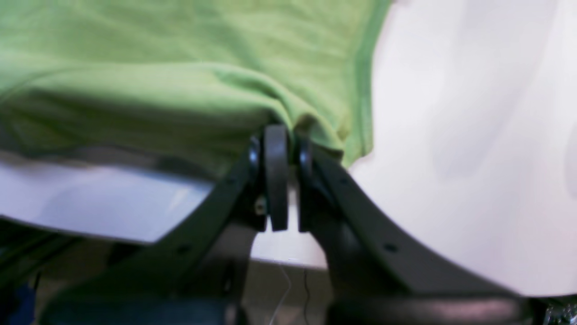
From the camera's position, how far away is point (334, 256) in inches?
3.11

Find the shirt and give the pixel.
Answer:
(180, 67)

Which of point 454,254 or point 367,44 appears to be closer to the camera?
point 367,44

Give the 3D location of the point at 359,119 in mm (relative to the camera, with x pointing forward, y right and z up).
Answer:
(168, 48, 30)

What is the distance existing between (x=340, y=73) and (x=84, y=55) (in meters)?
0.146

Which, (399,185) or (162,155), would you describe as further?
(399,185)

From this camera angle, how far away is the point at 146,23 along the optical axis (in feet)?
0.439

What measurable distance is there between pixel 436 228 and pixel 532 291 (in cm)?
15.6

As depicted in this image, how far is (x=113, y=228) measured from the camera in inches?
5.90

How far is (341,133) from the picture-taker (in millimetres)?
164

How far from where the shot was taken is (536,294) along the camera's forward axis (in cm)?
25.7

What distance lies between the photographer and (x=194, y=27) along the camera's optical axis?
139 millimetres

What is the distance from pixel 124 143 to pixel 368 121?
6.01 inches

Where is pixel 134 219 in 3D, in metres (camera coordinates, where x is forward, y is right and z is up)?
(0.152, -0.095, -0.035)

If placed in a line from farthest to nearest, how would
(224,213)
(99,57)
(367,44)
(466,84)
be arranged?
(466,84) → (367,44) → (99,57) → (224,213)

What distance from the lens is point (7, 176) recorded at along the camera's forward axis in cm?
13.5

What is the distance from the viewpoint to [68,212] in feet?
0.470

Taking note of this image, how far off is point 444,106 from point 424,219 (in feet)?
0.315
